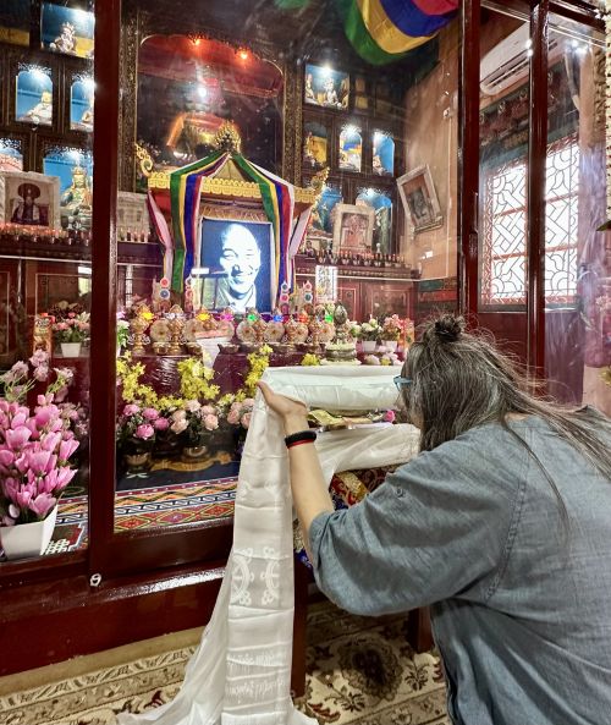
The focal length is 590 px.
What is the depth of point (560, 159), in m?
4.299
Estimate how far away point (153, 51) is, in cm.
366.1
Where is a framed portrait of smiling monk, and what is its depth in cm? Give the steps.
Position in the image: (240, 263)
Edge pixels: (225, 219), (259, 311)
Size in the image = √((259 − 225)² + (311 − 219)²) = 98 px
Actual size ≈ 63.5 cm
Distance from the camera = focal length × actual size ÷ size in the image = 590 × 63.5 ÷ 98 = 382.3 cm
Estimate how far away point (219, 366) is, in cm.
369.4
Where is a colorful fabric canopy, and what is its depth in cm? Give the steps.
Position in the image: (191, 214)
Edge pixels: (171, 208), (306, 220)
Size in the image = √((306 − 171)² + (220 − 208)²) = 136 px
Actual size ≈ 86.6 cm
Distance from the camera = focal length × actual size ÷ size in the image = 590 × 86.6 ÷ 136 = 375.7 cm
